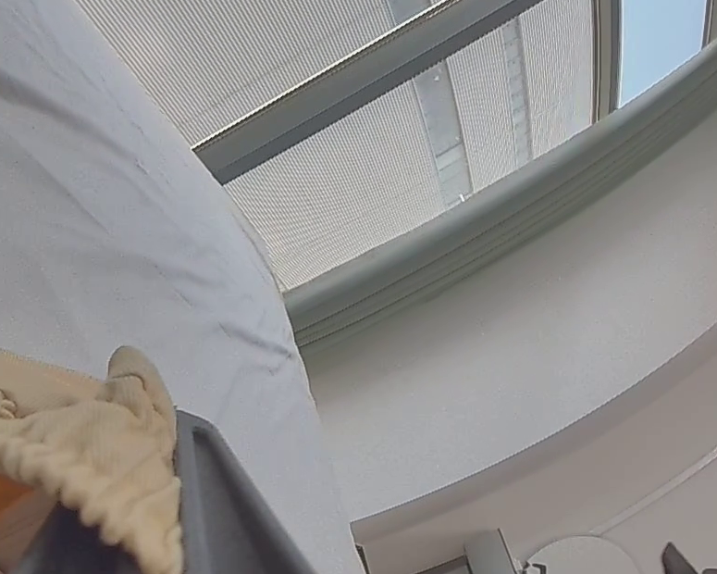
Next: pixel 435,307 or pixel 275,254, which is closer to the camera? Return JSON. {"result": "pixel 275,254"}
How far away does pixel 557,70 sit from the point where this was shot in feet? Return JSON. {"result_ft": 6.0}
Camera distance of pixel 268,145 in feet? Return JSON. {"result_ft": 4.7}
